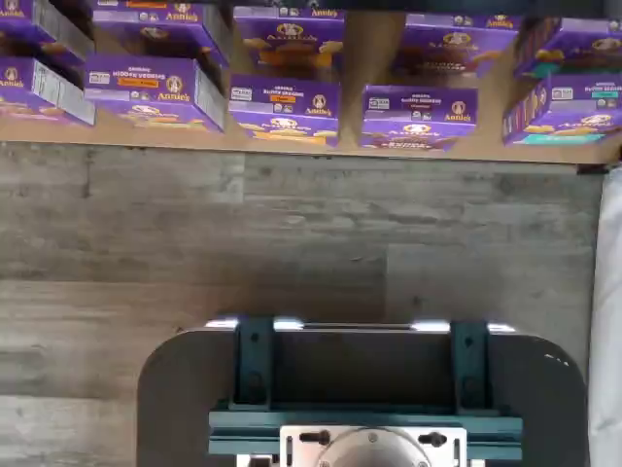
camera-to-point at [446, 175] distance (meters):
0.997
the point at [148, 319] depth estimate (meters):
1.012
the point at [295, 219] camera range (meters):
1.003
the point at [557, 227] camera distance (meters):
0.991
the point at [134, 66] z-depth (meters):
0.727
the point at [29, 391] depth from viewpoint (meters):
1.015
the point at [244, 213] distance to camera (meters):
1.005
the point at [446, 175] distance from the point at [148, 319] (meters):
0.567
